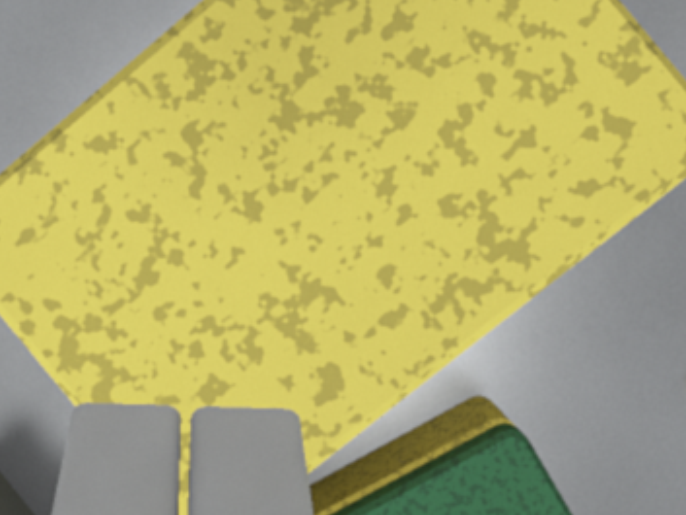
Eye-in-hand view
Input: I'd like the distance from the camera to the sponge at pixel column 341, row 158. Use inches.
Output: The camera is 5.7 in from the sponge at pixel column 341, row 158.
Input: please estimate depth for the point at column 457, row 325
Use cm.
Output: Maybe 14.9 cm.
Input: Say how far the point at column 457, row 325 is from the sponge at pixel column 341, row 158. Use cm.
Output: My estimate is 3.3 cm.
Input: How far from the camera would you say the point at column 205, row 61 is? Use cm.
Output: Roughly 14.1 cm from the viewpoint.
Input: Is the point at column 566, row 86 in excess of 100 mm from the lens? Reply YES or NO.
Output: YES
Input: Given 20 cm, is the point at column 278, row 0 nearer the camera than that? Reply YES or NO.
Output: YES
